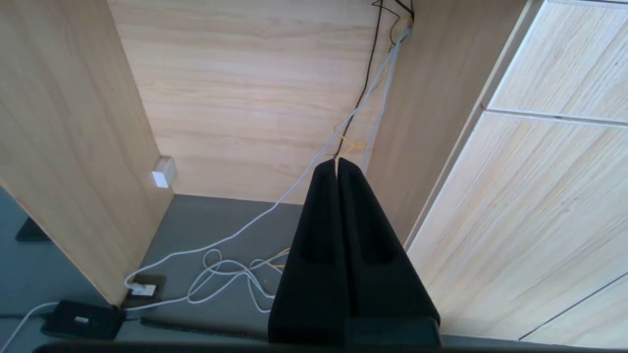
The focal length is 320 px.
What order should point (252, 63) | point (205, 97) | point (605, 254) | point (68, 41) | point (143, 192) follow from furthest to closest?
point (143, 192) → point (205, 97) → point (252, 63) → point (68, 41) → point (605, 254)

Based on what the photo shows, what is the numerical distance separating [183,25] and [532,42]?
0.78 meters

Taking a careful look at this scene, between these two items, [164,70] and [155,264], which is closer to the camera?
[164,70]

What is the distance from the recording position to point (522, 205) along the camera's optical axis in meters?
0.52

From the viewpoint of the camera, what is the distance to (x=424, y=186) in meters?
0.57

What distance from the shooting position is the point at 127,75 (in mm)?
916

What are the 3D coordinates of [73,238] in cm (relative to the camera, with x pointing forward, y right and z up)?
(80.1, -57.1, -12.1)

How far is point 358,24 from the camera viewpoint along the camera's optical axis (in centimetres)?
79.2

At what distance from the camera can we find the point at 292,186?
1221mm

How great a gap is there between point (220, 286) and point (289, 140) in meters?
0.53

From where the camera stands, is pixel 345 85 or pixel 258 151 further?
pixel 258 151

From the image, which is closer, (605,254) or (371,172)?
(605,254)

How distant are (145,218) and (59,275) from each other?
32.7cm

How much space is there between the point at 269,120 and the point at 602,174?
0.79 metres

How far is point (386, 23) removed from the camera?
0.78 meters

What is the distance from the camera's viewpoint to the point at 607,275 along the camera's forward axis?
26.35 inches

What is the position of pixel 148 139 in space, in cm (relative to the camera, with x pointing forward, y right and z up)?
(105.7, -51.9, 15.4)

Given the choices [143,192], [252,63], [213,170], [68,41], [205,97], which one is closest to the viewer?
[68,41]

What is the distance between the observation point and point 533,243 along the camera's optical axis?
0.60 meters

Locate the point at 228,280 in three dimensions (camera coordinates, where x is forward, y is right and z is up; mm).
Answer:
(1094, -274, -307)

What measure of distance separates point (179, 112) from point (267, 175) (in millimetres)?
356

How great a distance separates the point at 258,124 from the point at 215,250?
0.47m

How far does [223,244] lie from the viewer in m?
1.17
